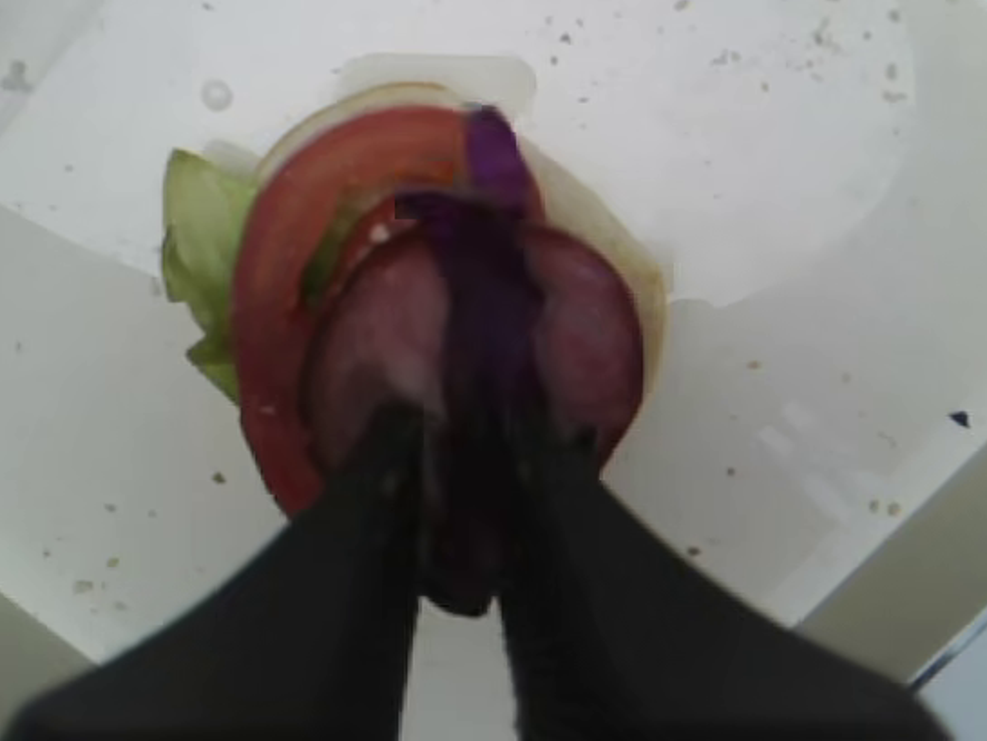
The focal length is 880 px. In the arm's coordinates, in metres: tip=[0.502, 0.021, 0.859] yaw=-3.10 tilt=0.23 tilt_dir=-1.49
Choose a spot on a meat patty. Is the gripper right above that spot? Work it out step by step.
Meat patty: pixel (589, 343)
Where the gripper would land: (459, 349)
Offset right in the image: about 0.022 m
Offset up in the image: about 0.009 m
Image right, in the arm's axes = (cos(yaw), sin(yaw)) = (cos(-3.10), sin(-3.10)) = (-0.999, -0.042)
Image up, in the arm's axes = (-sin(yaw), cos(yaw)) = (0.042, -0.999)
Move = offset right * image right + offset up * image up = 0.022 * (-0.999, -0.042) + 0.009 * (0.042, -0.999) = (-0.022, -0.010) m
Goal = tip + move = (0.502, 0.021) + (-0.022, -0.010) = (0.480, 0.011) m
Length of the move = sqrt((-0.022)^2 + (-0.010)^2) = 0.024 m
Lined up (within 0.02 m)? 0.024 >= 0.02, so no
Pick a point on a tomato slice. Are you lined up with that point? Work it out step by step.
Tomato slice: pixel (281, 287)
Where the gripper would land: (459, 349)
Offset right in the image: about -0.031 m
Offset up in the image: about 0.018 m
Image right, in the arm's axes = (cos(yaw), sin(yaw)) = (cos(-3.10), sin(-3.10)) = (-0.999, -0.042)
Image up, in the arm's axes = (-sin(yaw), cos(yaw)) = (0.042, -0.999)
Move = offset right * image right + offset up * image up = -0.031 * (-0.999, -0.042) + 0.018 * (0.042, -0.999) = (0.032, -0.017) m
Goal = tip + move = (0.502, 0.021) + (0.032, -0.017) = (0.534, 0.004) m
Length of the move = sqrt(0.032^2 + (-0.017)^2) = 0.036 m
Lined up (within 0.02 m)? 0.036 >= 0.02, so no
